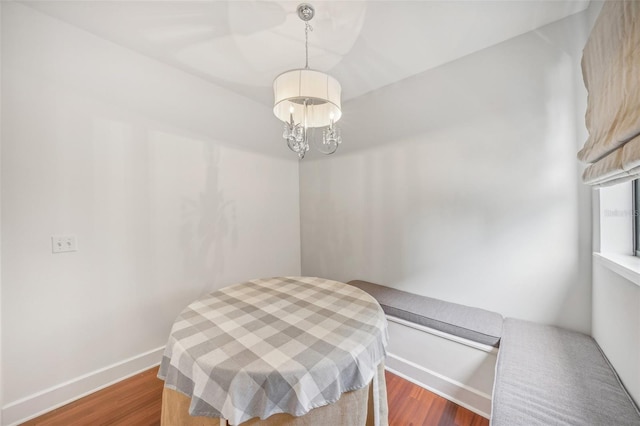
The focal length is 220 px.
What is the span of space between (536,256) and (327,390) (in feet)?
5.53

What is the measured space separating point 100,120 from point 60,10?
64cm

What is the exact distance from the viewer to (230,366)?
2.61ft

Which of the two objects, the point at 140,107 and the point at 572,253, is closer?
the point at 572,253

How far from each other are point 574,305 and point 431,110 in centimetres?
174

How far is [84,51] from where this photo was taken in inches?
61.6

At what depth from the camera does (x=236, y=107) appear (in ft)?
7.92

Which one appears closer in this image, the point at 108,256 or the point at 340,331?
the point at 340,331

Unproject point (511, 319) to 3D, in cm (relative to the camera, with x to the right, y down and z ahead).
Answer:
(137, 76, 161)

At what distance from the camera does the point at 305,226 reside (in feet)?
10.2

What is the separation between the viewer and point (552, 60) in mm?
1502

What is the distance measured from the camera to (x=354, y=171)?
2.55 meters

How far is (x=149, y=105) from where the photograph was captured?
1.87 metres

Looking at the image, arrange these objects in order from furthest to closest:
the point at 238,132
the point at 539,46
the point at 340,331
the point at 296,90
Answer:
1. the point at 238,132
2. the point at 539,46
3. the point at 296,90
4. the point at 340,331

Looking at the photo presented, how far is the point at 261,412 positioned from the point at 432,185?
1.96m

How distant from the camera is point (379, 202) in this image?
2.34 metres

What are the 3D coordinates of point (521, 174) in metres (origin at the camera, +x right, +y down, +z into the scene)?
(1.44, -0.28, 1.61)

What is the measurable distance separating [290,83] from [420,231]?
162 cm

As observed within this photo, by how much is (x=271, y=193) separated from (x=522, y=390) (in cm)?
257

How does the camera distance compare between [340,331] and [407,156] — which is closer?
[340,331]

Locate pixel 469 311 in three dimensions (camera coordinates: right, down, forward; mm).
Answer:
(1142, 752, 1718)

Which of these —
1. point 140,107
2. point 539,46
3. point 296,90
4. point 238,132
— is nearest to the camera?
point 296,90

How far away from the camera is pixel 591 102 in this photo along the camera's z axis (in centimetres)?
116
